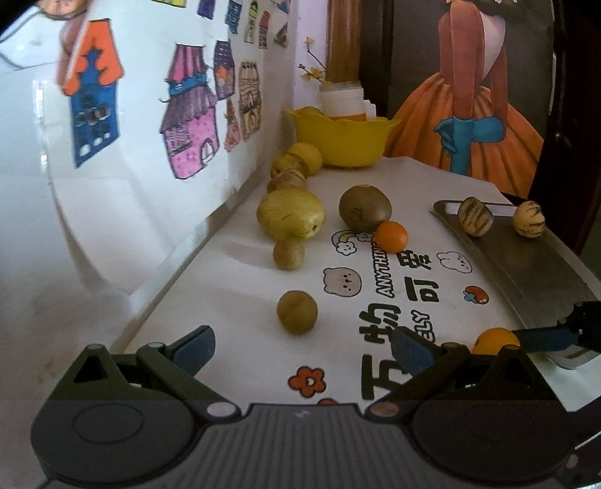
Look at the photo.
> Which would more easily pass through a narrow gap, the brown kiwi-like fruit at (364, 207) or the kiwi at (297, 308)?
the kiwi
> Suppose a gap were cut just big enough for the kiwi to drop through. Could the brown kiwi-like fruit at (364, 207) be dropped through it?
no
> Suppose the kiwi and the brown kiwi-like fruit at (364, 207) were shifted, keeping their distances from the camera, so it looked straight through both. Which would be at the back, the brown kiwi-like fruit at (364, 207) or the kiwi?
the brown kiwi-like fruit
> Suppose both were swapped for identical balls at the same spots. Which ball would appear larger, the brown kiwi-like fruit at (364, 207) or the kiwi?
the kiwi
